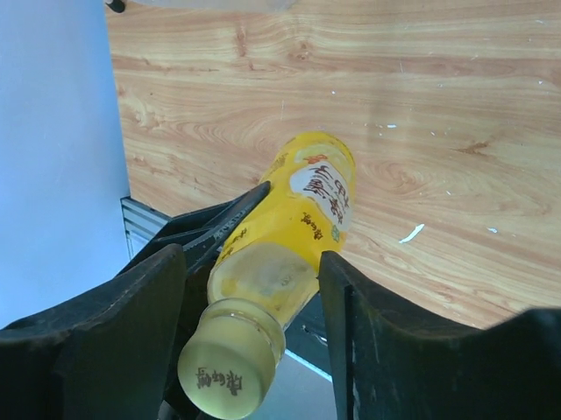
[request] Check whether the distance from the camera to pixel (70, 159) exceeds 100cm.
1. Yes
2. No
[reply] 2.
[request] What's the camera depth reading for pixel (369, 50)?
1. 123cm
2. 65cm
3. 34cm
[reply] 3.
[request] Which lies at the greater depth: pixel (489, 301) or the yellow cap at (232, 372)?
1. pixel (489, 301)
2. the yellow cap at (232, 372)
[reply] 1.
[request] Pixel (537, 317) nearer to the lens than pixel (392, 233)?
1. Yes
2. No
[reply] 1.
